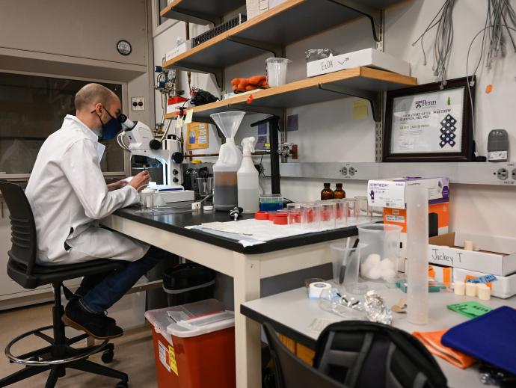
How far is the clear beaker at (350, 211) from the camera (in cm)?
146.5
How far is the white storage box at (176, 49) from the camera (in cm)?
248.6
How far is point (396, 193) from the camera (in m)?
1.297
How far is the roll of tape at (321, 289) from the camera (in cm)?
106.9
